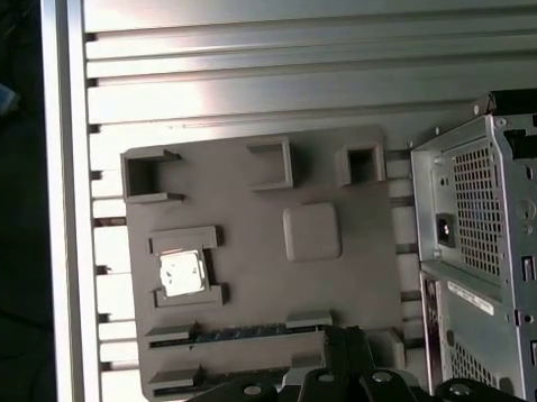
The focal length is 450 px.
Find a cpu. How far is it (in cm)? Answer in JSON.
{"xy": [181, 273], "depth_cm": 35.1}
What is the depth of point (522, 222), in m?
0.203
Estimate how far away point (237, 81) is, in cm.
37.9
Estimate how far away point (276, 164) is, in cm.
36.8
